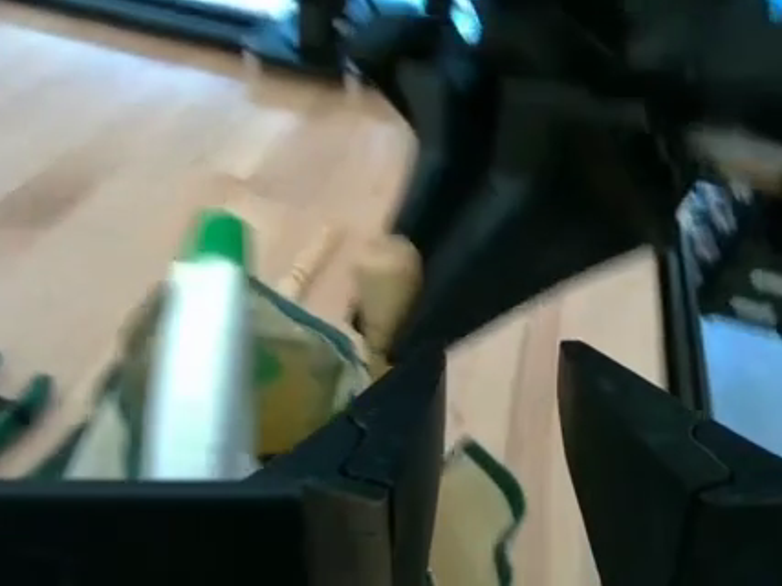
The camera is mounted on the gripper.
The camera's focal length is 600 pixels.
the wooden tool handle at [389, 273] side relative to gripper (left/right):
Left
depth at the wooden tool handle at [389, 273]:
15.1 cm
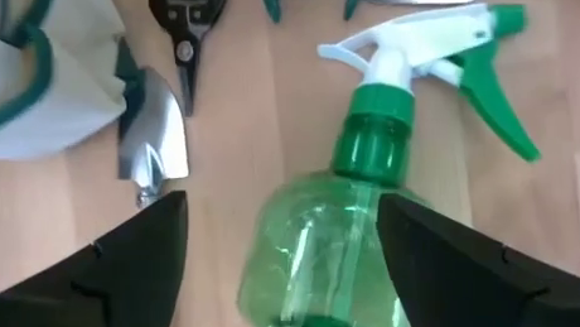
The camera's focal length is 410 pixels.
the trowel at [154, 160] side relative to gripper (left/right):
Left
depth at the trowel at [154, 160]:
24.2 cm
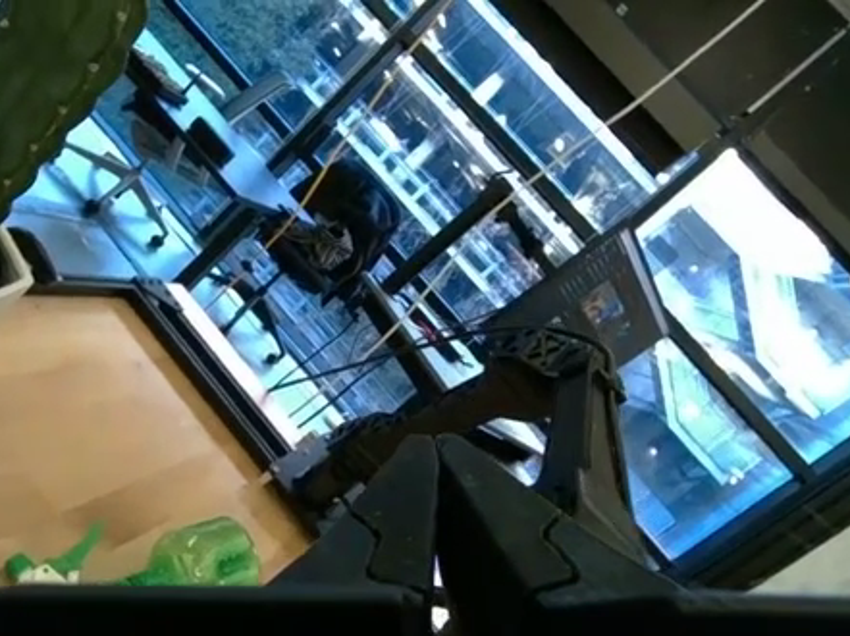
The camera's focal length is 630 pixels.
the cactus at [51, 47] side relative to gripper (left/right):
Left
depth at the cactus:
34.6 cm
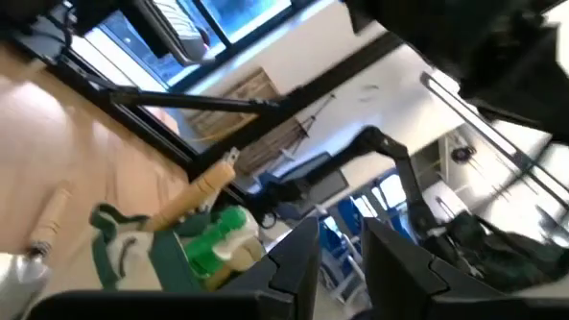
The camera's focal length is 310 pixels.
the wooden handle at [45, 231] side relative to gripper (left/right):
Left
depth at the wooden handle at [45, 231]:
28.9 cm
